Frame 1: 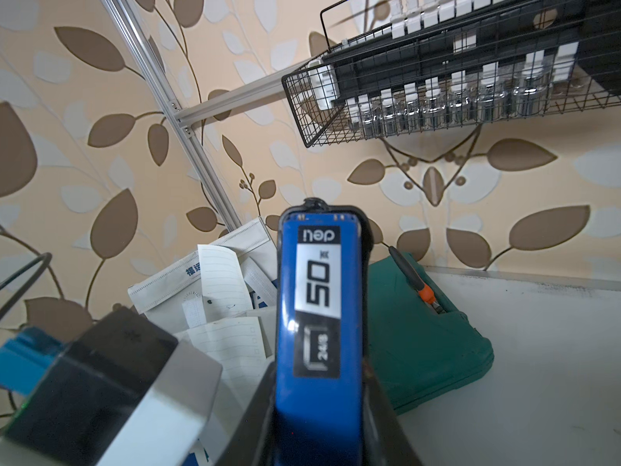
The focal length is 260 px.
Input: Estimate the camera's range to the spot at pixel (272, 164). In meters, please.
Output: Looks like 0.638 meters.
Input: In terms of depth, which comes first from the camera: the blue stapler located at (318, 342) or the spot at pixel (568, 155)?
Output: It looks like the blue stapler located at (318, 342) is nearer.
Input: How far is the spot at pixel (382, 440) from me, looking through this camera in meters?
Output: Roughly 0.056 meters.
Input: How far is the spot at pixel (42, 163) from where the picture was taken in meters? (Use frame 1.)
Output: 0.495 meters or so.
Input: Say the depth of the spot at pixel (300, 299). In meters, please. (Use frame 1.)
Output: Depth: 0.073 meters.
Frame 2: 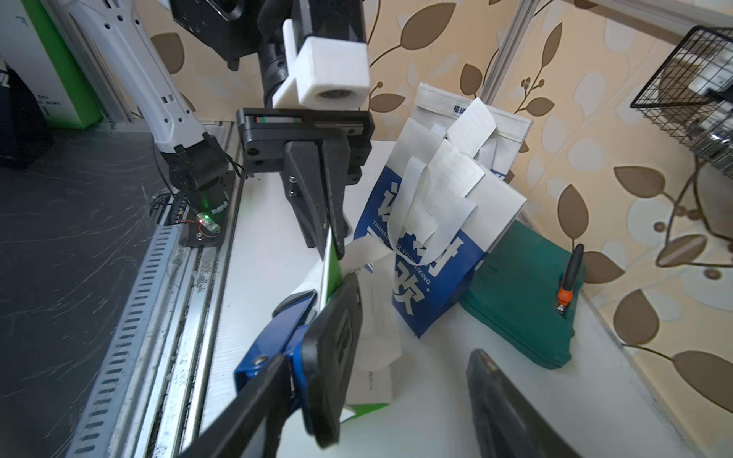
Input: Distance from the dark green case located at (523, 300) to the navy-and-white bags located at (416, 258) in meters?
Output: I get 0.222 meters.
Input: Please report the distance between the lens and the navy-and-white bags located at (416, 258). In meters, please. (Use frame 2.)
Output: The depth is 0.397 meters.
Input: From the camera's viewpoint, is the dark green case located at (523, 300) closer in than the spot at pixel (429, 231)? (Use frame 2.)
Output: no
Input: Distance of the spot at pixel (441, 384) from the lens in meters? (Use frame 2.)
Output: Looks like 0.403 meters.
